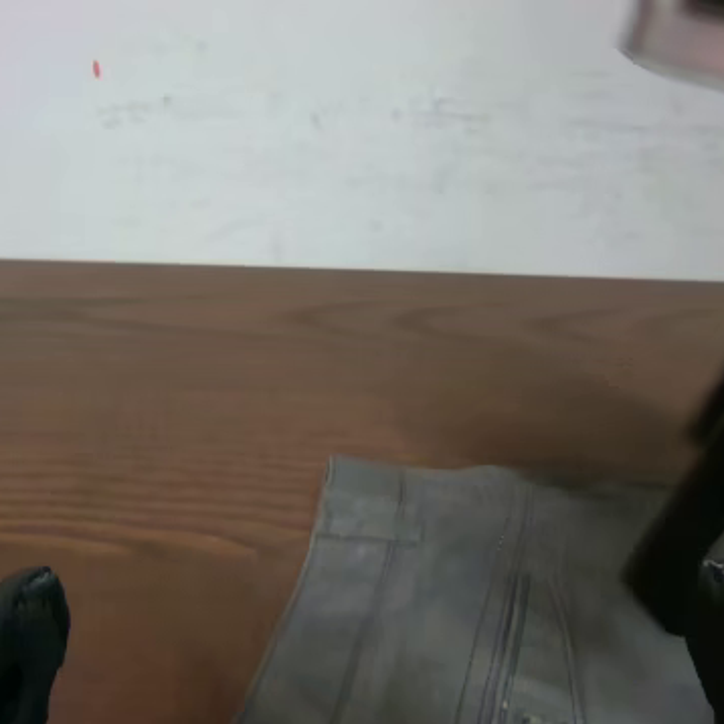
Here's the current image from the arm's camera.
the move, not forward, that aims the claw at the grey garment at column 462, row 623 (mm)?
Move the gripper 37 mm right and 155 mm down.
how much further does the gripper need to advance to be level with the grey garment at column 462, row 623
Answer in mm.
The grey garment at column 462, row 623: 137 mm.
